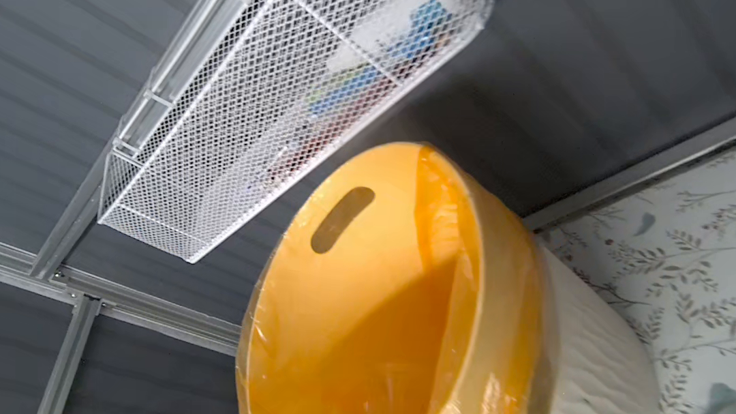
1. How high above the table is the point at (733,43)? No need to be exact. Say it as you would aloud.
seven centimetres
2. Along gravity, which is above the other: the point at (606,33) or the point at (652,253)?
the point at (606,33)
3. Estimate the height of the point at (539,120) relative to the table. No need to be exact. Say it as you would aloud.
twelve centimetres
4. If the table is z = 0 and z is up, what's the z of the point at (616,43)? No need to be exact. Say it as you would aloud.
fifteen centimetres
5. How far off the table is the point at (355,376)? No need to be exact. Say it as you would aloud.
nineteen centimetres
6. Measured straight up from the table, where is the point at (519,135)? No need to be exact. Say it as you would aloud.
eleven centimetres
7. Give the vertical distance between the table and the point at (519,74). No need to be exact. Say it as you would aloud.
nineteen centimetres
